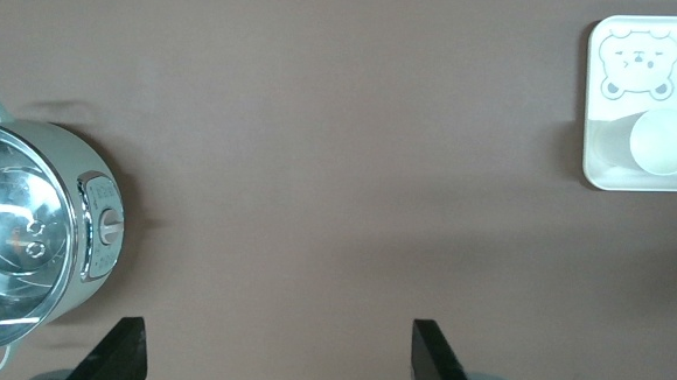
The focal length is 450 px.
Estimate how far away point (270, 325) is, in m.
0.596
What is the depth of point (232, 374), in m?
0.599
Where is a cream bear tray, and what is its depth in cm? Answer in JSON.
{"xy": [632, 97], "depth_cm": 57.9}
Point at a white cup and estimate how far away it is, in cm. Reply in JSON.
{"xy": [639, 141], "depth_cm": 49.7}
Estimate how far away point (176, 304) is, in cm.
59.6
